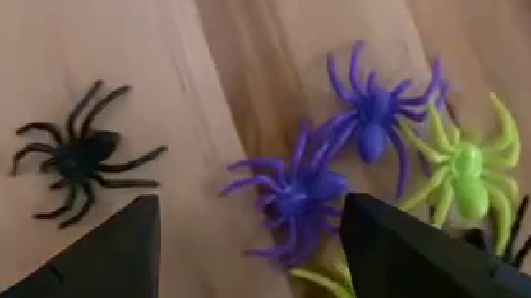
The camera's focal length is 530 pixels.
Prompt: Would you need to add to the black spider seen at (81, 152)'s x-coordinate to reach the centre's x?
Response: yes

Prompt: Which sideways nudge to the green spider seen at (466, 158) is the risky one with the black spider seen at (81, 152) nearby, right or left from the camera's view?
Response: left

Prompt: Would the green spider seen at (466, 158) survive a crop that discards the right half of the image?
Response: no

